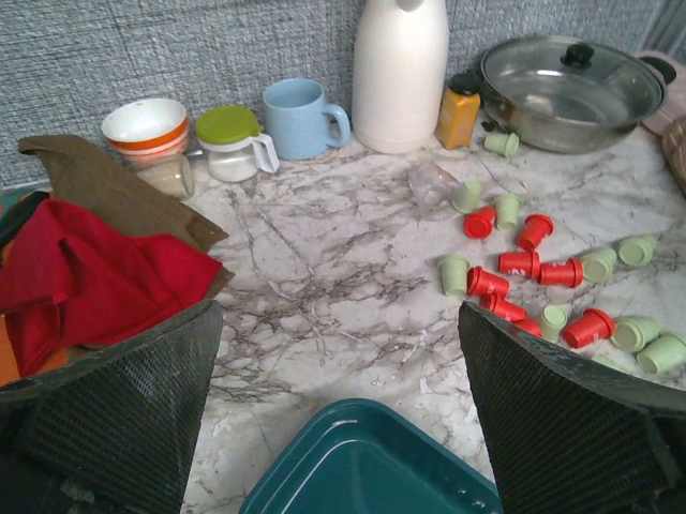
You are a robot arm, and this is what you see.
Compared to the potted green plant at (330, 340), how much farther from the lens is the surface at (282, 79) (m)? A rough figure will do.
There isn't a potted green plant in this view.
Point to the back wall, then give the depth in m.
(161, 43), 0.57 metres
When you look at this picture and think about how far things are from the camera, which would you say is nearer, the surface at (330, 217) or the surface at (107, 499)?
The surface at (107, 499) is closest.
